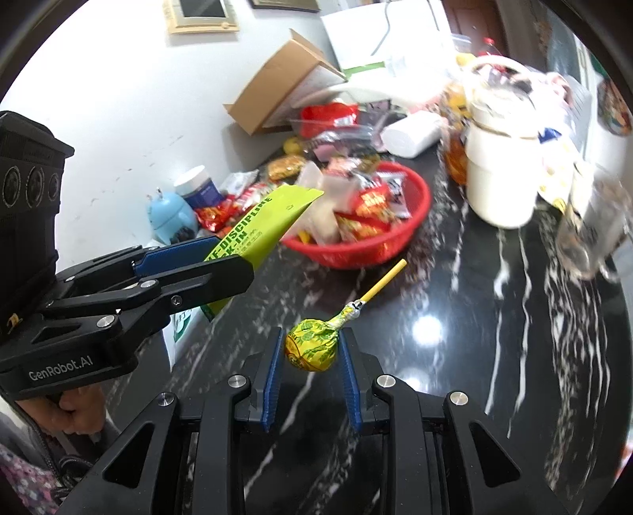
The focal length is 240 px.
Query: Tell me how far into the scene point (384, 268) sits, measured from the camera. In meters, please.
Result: 0.252 meters
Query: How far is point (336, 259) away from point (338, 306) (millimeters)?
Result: 49 millimeters
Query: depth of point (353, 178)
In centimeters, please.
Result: 25.9 centimeters
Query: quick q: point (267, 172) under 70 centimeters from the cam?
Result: Yep
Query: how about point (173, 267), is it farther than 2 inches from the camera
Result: Yep
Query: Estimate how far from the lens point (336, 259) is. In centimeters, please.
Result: 22.3 centimeters
